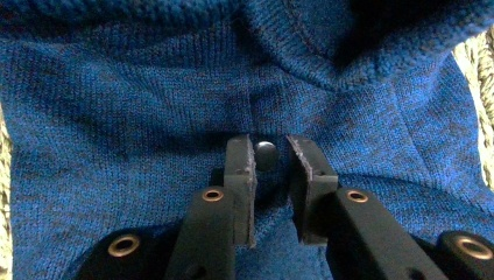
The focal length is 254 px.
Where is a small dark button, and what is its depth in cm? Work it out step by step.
Location: (266, 155)
Opposite edges: (266, 141), (266, 171)
Apparent span = 171 - 141 = 30 px
True span ~ 1.3 cm
Distance = focal length * true span / apparent span = 254 * 1.3 / 30 = 11.0 cm
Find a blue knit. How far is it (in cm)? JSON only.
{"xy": [118, 117], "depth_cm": 9.5}
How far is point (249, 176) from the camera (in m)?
0.08
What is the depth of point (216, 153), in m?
0.10
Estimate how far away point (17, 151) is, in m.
0.09
